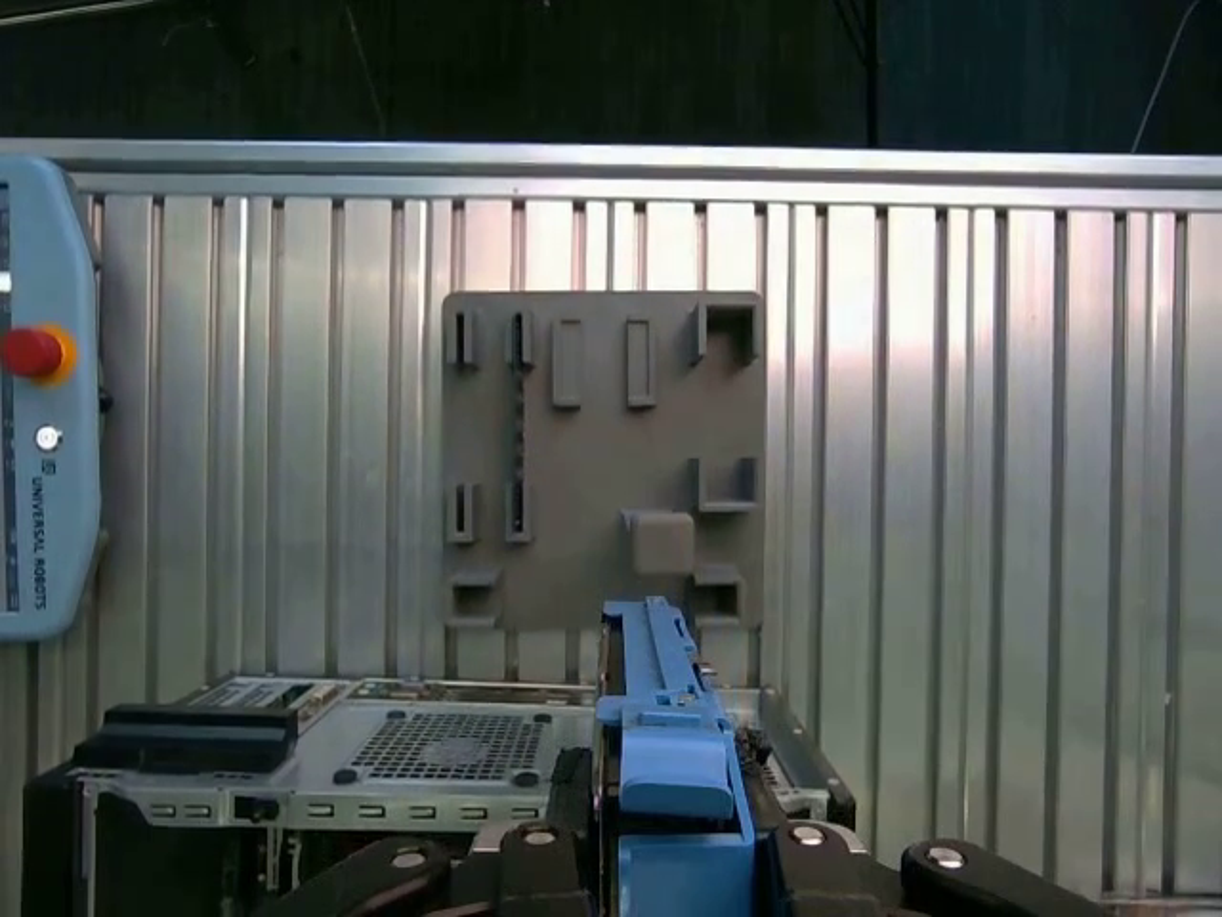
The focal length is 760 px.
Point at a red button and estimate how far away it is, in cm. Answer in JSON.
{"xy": [31, 352], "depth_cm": 43.2}
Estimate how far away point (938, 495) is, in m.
0.496
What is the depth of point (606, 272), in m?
0.494
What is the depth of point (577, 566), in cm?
48.5
